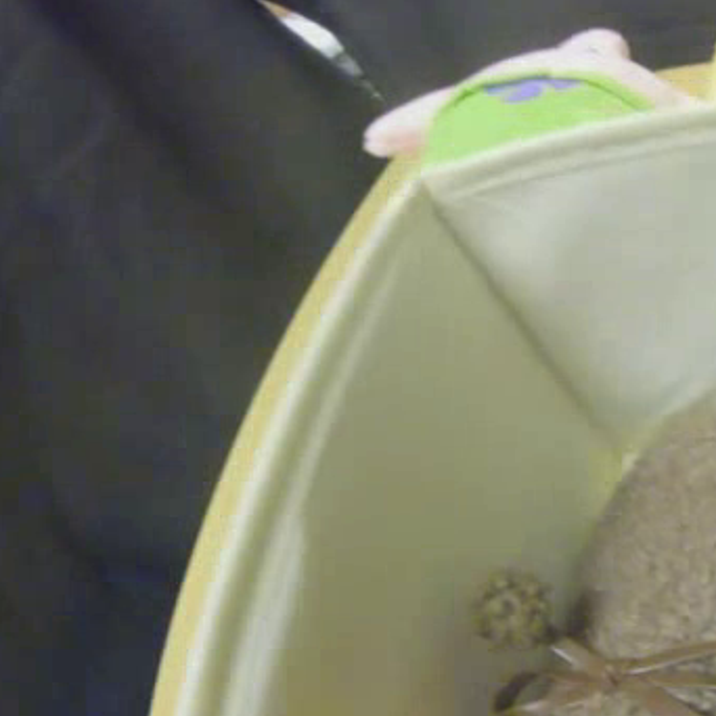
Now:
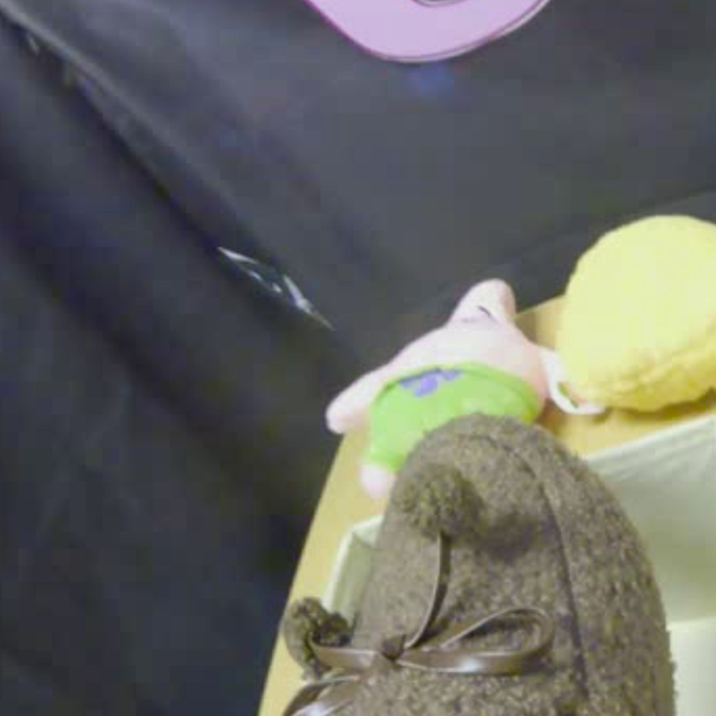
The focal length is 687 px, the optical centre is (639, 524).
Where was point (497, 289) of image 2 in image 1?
[606, 36]
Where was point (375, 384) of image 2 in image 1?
[442, 98]
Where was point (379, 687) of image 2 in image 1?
moved
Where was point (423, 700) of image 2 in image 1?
moved
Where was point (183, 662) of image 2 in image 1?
[113, 457]
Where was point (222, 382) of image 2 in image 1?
[231, 120]
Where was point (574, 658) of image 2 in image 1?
moved
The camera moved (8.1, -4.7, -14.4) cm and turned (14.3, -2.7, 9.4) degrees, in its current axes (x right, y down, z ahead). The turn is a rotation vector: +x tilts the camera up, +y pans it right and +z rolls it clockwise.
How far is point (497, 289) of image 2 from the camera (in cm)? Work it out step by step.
Same point in image 1: (606, 36)
Lens distortion: too large to triangulate
Depth by eye: about 65.4 cm
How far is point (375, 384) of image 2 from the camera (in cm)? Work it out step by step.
Same point in image 1: (442, 98)
Lens distortion: too large to triangulate
Depth by eye: about 53.7 cm
